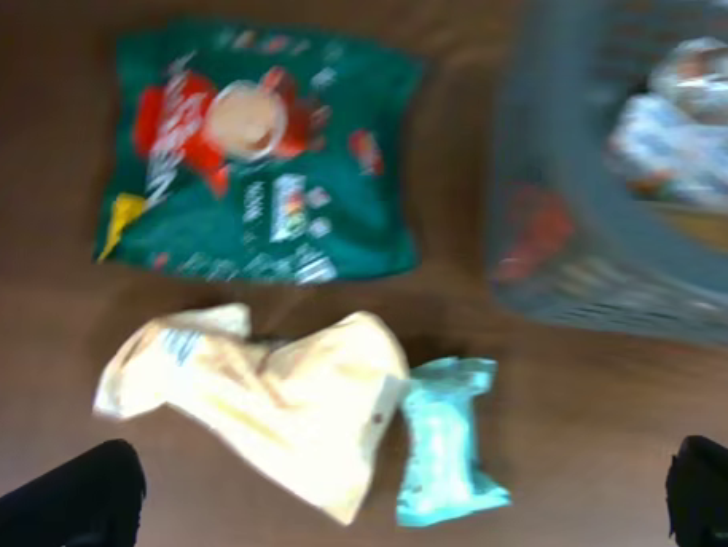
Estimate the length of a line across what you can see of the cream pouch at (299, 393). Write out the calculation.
True size ≈ 18.4 cm
Edges: (147, 324), (384, 431)
Size in pixels = √((384 - 147)² + (431 - 324)²) = 260 px
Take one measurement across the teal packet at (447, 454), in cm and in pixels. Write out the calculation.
True size ≈ 11.4 cm
Edges: (438, 358), (454, 517)
Size in pixels = √((454 - 438)² + (517 - 358)²) = 160 px
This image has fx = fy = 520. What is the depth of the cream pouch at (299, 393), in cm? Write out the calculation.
Depth = focal length · true size / size in pixels = 520 · 18.4 / 260 = 36.8 cm
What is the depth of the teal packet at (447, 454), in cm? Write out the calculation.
Depth = focal length · true size / size in pixels = 520 · 11.4 / 160 = 37.0 cm
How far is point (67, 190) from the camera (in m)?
0.416
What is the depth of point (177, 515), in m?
0.372
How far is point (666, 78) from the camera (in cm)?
44.2
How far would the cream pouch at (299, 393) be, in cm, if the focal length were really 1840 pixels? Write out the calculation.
Depth = focal length · true size / size in pixels = 1840 · 18.4 / 260 = 130.2 cm
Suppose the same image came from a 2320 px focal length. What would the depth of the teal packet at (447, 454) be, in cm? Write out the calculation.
Depth = focal length · true size / size in pixels = 2320 · 11.4 / 160 = 165.3 cm
